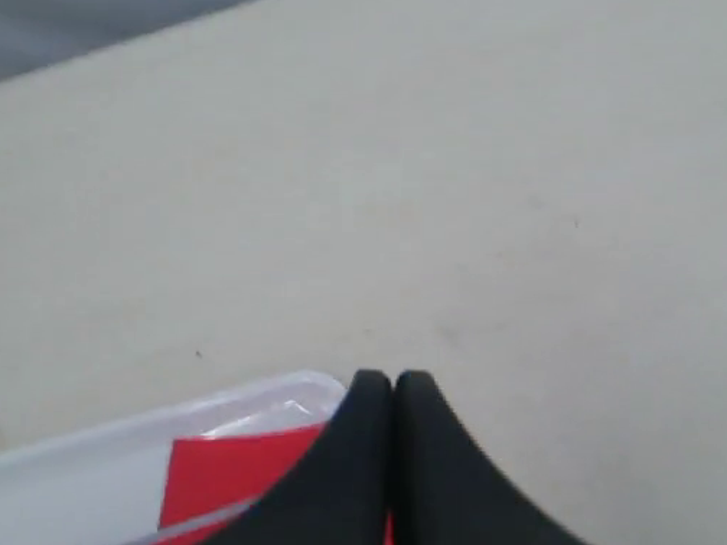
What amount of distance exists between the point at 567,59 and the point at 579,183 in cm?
12.2

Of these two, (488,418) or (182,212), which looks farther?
(182,212)

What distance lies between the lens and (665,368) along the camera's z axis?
371 millimetres

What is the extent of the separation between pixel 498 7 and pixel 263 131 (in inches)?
8.55

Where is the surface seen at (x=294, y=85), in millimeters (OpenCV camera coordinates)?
(-54, -147, 556)

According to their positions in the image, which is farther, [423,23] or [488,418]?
[423,23]

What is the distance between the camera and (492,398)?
37.8cm

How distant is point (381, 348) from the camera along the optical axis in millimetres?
406

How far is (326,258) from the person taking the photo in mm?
451

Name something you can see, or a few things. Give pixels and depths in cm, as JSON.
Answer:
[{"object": "tray", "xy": [46, 483], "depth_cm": 39.4}, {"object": "red flag", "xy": [225, 473], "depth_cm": 37.6}]

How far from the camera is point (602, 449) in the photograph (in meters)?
0.352

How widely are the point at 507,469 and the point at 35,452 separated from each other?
0.251 meters

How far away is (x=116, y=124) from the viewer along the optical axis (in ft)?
1.852

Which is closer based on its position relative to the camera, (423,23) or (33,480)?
(33,480)

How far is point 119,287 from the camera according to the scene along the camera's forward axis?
46.8 cm

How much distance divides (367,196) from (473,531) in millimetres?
413

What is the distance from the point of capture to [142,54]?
2.017ft

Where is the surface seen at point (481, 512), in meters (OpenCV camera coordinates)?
(0.012, 0.025, 0.076)
